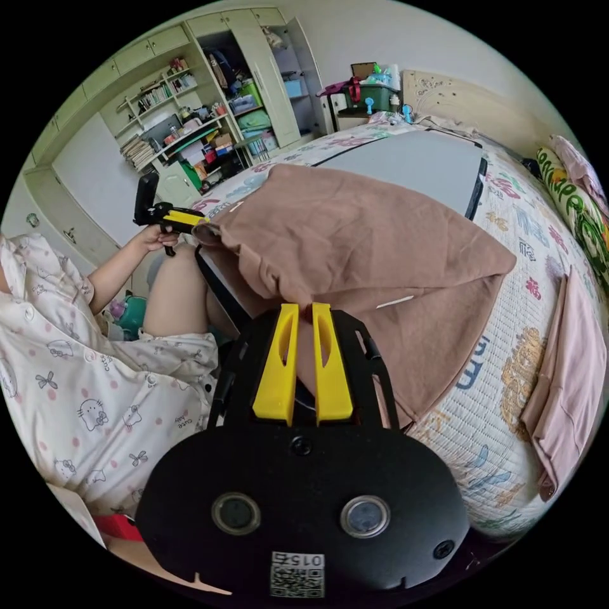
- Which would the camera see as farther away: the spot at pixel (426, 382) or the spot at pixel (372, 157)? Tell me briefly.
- The spot at pixel (372, 157) is the farther one.
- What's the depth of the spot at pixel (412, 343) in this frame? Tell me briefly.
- It's roughly 19.3 centimetres from the lens.
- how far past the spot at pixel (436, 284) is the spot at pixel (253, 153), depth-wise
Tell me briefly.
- by 177.7 centimetres
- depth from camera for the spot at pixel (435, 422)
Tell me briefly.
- About 15.4 centimetres.
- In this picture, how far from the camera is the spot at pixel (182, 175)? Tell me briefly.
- Estimated at 155.1 centimetres.
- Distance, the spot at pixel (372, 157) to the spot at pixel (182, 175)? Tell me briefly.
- About 236.1 centimetres.
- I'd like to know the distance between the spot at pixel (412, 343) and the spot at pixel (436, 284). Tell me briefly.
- Somewhere around 9.3 centimetres.
